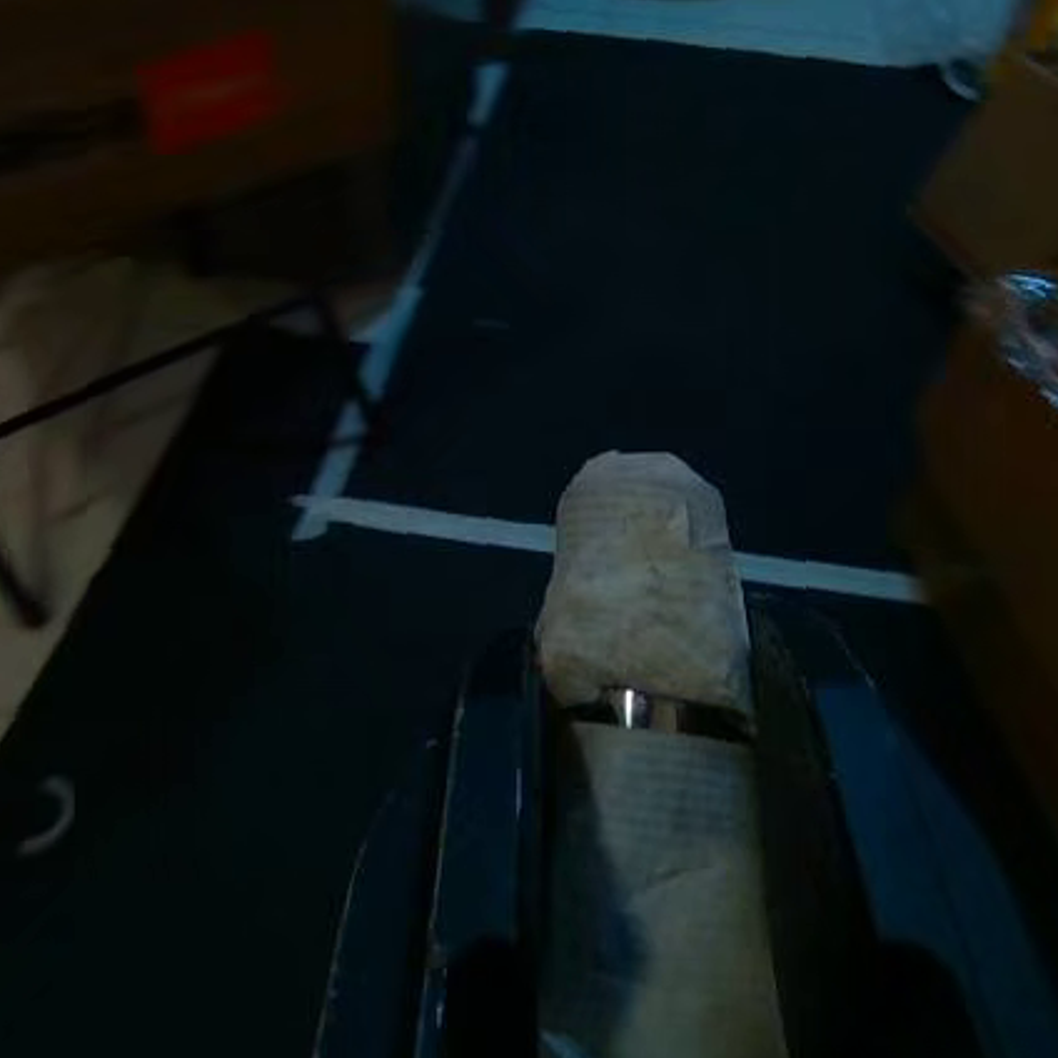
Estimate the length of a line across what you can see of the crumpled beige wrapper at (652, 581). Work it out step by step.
Physical size: about 2.0 cm
Edges: (550, 581), (739, 581)
Size in pixels = 739 - 550 = 189 px
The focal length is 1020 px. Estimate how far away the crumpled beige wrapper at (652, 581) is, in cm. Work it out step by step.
Distance from the camera = focal length * physical size / size in pixels = 1020 * 2.0 / 189 = 10.8 cm
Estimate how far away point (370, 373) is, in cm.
123.6
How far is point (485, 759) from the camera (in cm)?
8.2
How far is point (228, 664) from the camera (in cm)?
94.7
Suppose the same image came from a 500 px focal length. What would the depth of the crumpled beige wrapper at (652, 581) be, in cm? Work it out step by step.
Distance from the camera = focal length * physical size / size in pixels = 500 * 2.0 / 189 = 5.3 cm
